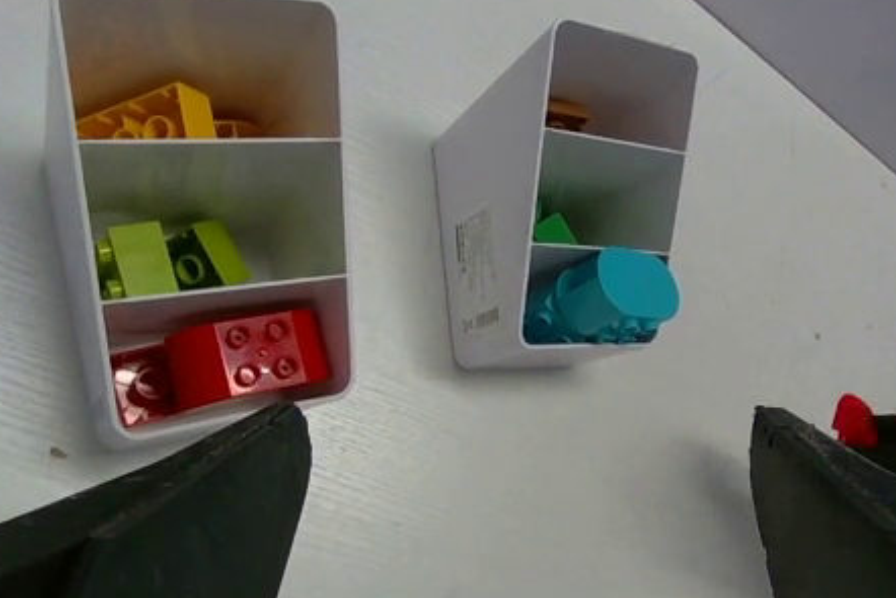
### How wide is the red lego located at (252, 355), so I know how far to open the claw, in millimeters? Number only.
31

